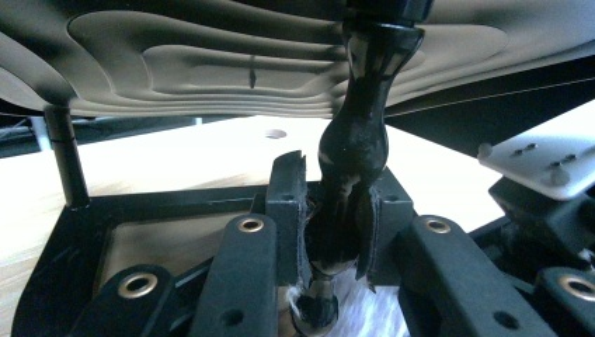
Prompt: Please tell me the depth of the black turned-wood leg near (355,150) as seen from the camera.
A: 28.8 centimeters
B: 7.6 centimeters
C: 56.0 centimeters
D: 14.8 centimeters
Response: B

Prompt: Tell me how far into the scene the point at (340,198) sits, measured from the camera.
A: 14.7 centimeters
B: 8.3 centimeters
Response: B

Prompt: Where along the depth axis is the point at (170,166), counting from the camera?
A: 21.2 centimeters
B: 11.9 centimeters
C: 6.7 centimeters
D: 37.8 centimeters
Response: D

